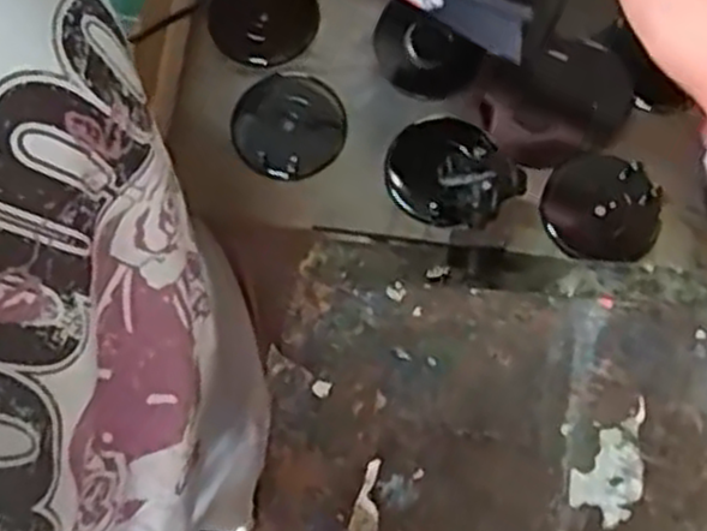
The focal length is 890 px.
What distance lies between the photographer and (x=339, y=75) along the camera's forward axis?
1.483 ft

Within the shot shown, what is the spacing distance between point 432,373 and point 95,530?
0.451 ft

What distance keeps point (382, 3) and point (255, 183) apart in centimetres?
11.4

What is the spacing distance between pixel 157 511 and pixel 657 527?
0.616ft

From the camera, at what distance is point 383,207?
1.416ft

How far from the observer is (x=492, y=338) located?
35.9 centimetres

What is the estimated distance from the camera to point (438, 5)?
335 millimetres

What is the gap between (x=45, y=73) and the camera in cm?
23.8

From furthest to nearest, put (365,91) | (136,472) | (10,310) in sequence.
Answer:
1. (365,91)
2. (136,472)
3. (10,310)

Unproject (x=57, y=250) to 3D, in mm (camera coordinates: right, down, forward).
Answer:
(-83, -4, 251)

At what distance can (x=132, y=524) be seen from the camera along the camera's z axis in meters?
0.340

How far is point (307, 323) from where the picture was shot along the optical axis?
365 mm

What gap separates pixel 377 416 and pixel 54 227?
0.156 m

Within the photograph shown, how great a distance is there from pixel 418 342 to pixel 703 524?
0.408 ft

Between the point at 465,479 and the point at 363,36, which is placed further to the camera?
the point at 363,36

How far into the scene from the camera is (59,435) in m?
0.266

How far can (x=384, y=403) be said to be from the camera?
0.355m

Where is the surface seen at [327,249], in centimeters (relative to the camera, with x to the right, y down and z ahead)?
(-1.2, -0.8, 41.4)

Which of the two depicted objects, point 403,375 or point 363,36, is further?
point 363,36

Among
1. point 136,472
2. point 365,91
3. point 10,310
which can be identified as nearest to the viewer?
point 10,310

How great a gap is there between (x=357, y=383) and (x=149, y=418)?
0.081 m

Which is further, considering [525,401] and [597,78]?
[597,78]

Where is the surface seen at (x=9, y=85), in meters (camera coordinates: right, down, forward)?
(-0.090, -0.047, 0.233)
